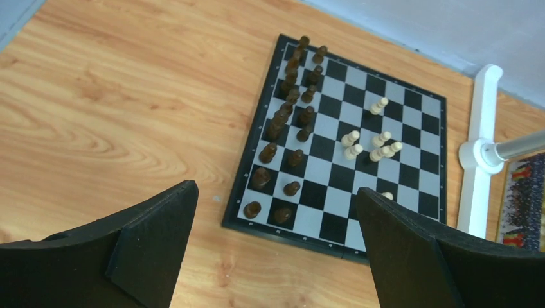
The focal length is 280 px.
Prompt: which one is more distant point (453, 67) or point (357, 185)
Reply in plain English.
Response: Of point (453, 67) and point (357, 185), the camera is farther from point (453, 67).

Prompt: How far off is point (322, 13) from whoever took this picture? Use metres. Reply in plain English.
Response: Measured from the camera, point (322, 13) is 0.455 m away.

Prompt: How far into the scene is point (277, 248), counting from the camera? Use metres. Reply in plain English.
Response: Point (277, 248) lies at roughly 0.317 m from the camera.

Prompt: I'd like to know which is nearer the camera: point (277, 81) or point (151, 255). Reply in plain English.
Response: The nearer to the camera, of point (277, 81) and point (151, 255), is point (151, 255).

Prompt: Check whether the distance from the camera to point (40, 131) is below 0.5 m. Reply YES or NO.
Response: YES

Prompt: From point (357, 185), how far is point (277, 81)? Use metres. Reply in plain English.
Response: A straight line from point (357, 185) to point (277, 81) would be 0.171 m long.

